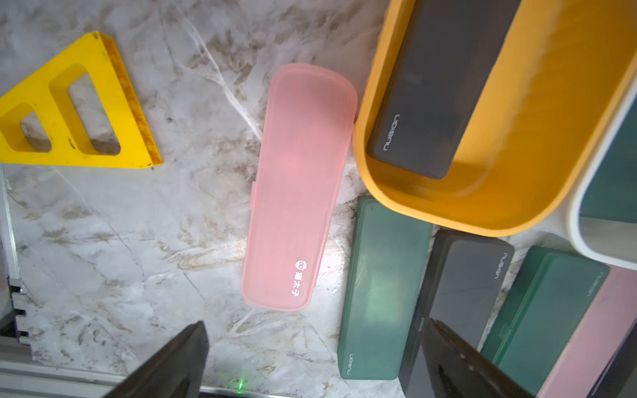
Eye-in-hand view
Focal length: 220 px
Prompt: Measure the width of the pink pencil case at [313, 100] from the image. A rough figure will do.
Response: 0.07 m

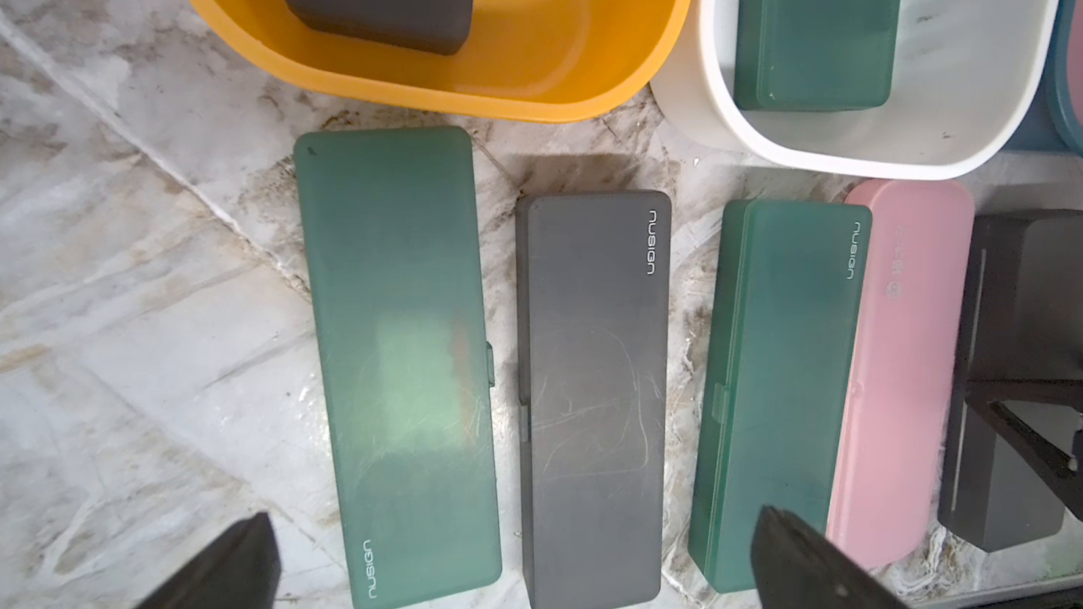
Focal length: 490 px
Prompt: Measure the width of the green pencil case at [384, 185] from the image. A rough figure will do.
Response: 0.07 m

